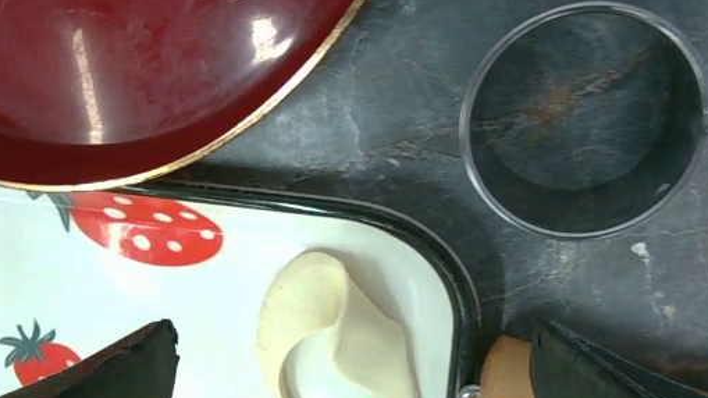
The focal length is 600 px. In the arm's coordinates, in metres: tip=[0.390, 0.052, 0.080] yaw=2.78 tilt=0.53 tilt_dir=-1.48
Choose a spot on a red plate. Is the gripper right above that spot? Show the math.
Red plate: at (54, 56)
Spot straight below the gripper: (396, 249)
Offset right in the image ≈ -0.129 m
Offset up in the image ≈ 0.059 m
Image right, in the arm's axes = (cos(yaw), sin(yaw)) = (cos(2.78), sin(2.78)) = (-0.935, 0.354)
Image up, in the arm's axes = (-sin(yaw), cos(yaw)) = (-0.354, -0.935)
Move = offset right × image right + offset up × image up = -0.129 × (-0.935, 0.354) + 0.059 × (-0.354, -0.935) = (0.100, -0.101) m
Target = tip + move = (0.390, 0.052) + (0.100, -0.101) = (0.490, -0.049) m
Distance to move = √(0.100² + (-0.101)²) = 0.142 m
Lined up (within 0.02 m)? 0.142 ≥ 0.02, so no
